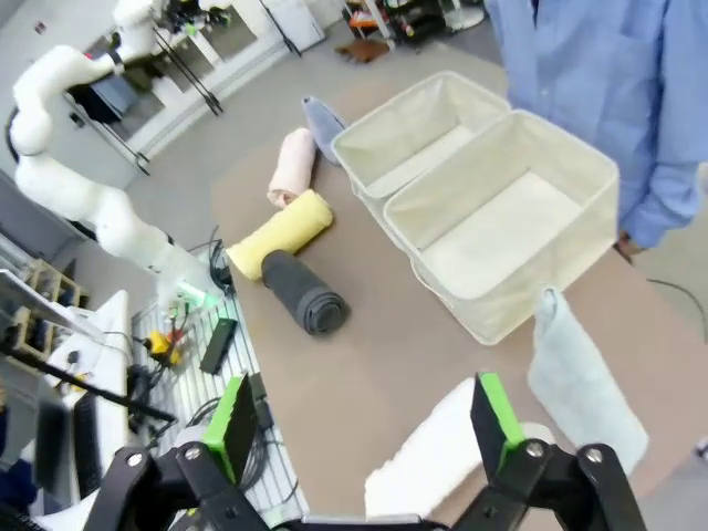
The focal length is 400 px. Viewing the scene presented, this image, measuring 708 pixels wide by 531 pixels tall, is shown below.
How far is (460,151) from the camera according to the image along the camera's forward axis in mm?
573

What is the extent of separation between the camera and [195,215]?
2.942 meters

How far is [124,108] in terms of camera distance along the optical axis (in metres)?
3.642

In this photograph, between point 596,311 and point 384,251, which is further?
point 384,251

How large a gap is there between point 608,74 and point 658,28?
11.8cm

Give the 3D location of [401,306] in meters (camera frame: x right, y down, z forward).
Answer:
(0.074, 0.051, 0.642)

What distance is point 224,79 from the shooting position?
4010mm

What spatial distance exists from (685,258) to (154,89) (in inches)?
190.38

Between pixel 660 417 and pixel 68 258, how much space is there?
5321mm

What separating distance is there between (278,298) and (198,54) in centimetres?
419.3

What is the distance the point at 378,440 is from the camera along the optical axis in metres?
0.541

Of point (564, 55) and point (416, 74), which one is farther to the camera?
point (416, 74)

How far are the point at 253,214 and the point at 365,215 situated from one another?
0.321 m

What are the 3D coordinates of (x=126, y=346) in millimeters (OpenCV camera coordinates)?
(-700, 219, 1084)

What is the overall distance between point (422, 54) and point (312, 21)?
62.64 inches

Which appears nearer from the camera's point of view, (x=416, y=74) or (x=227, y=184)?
(x=227, y=184)

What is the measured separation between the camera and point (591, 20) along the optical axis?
407 mm

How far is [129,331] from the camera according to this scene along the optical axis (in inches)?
44.94

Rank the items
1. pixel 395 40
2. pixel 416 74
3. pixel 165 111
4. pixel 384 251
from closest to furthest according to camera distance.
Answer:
1. pixel 384 251
2. pixel 416 74
3. pixel 395 40
4. pixel 165 111

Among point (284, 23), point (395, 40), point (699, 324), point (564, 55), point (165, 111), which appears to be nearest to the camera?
point (564, 55)

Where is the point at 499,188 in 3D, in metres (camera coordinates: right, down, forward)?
(0.252, -0.151, 0.658)

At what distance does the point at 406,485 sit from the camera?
0.422 metres

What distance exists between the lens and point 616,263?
20.00 inches
